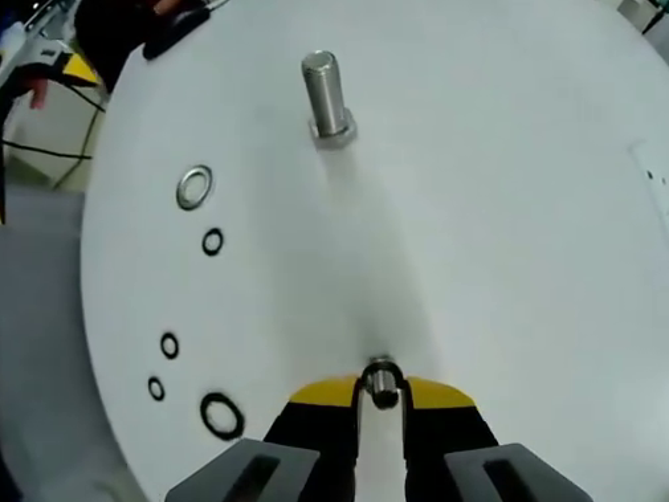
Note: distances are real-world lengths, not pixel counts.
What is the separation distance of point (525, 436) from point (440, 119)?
0.229 metres

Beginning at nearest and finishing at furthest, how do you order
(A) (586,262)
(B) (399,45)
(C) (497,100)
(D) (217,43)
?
(A) (586,262) → (C) (497,100) → (B) (399,45) → (D) (217,43)

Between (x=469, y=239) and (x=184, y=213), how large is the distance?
0.646 feet

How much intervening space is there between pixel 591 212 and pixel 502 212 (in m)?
0.087

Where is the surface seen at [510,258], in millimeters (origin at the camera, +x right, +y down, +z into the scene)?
(108, 4, 150)

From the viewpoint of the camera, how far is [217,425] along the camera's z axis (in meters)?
0.150

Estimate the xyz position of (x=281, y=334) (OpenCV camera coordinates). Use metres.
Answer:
(-0.032, 0.049, 0.159)

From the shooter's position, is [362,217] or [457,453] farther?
[362,217]

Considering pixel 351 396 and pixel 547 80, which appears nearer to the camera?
pixel 351 396

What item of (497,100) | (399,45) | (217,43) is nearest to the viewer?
(497,100)

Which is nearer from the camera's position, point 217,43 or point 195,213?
point 195,213

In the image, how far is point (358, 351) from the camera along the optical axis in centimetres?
15.1

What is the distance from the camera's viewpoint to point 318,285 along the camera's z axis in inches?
6.39

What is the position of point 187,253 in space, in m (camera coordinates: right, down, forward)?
(-0.104, 0.001, 0.180)

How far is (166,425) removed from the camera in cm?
15.4

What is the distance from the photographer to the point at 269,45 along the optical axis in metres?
0.223

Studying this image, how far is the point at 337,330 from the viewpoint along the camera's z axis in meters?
0.155

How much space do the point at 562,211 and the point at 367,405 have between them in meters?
0.186

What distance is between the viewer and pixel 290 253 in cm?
16.9

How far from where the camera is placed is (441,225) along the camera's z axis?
160 millimetres

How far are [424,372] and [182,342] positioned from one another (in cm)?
15.8

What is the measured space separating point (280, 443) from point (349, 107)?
0.203 meters

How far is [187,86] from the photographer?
0.742 ft
